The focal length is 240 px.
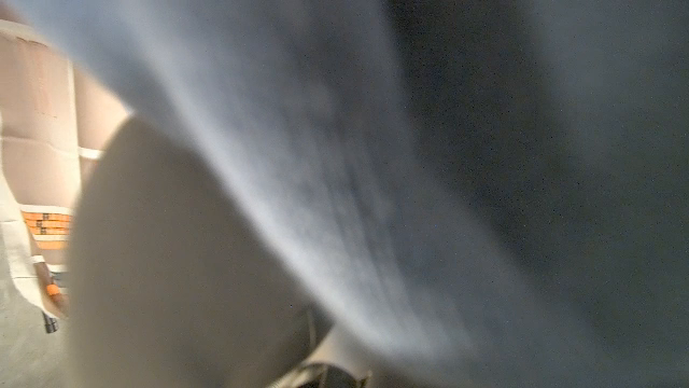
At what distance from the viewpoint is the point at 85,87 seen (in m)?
0.495

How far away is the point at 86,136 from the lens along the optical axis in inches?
20.55

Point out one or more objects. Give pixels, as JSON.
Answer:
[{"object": "cloth", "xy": [452, 163]}]

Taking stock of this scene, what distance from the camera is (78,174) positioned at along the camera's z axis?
549 mm

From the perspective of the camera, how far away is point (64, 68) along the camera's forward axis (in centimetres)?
49.8
